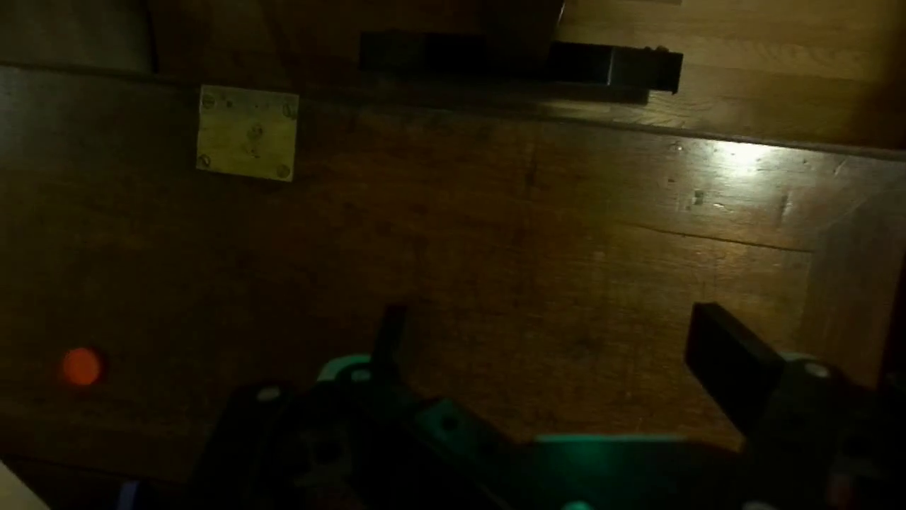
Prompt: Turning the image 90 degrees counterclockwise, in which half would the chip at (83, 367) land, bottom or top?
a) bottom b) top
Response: a

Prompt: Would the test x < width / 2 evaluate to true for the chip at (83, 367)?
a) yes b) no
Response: a

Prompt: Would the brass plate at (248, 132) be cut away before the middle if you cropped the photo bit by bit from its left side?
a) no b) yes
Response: b

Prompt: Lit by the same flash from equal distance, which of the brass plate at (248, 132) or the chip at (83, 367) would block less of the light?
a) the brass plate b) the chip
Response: b

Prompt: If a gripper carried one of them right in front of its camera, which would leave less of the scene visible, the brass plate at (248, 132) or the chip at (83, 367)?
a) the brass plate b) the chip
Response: a

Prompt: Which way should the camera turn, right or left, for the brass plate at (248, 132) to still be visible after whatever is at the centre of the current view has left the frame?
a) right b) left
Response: b

